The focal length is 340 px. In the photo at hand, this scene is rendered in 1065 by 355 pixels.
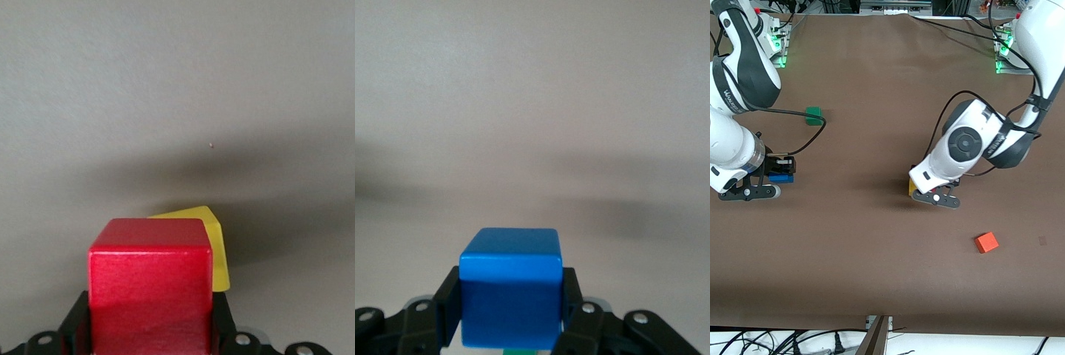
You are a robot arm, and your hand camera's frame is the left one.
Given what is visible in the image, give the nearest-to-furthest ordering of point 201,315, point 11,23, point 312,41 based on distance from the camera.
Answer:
point 201,315 < point 11,23 < point 312,41

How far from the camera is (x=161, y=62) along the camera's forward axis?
0.248 meters

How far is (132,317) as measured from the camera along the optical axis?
0.138 m

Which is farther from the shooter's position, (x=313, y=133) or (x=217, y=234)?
(x=313, y=133)

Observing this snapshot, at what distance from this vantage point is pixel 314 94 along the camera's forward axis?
0.264m

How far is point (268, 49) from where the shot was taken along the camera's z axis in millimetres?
254

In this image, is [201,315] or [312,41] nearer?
[201,315]

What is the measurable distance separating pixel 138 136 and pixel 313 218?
0.160 meters

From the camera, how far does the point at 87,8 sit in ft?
0.777

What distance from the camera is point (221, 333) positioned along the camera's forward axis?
0.397 feet

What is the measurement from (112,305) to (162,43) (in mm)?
186

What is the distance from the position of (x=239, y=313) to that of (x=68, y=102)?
8.75 inches

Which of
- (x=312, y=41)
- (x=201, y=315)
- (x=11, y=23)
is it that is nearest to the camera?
(x=201, y=315)

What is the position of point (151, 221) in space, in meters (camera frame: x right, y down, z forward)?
(-0.014, 0.023, 0.181)

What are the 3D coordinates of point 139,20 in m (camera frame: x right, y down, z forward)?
(-0.027, -0.112, 0.242)

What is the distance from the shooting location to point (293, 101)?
26.3 cm

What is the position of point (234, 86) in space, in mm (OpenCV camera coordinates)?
(43, -69, 256)

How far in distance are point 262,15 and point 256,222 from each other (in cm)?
15.8

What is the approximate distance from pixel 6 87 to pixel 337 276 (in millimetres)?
307

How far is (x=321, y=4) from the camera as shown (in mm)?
253

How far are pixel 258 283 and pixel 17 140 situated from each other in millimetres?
225

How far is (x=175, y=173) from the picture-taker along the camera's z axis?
263mm

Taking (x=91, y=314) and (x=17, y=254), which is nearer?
(x=91, y=314)
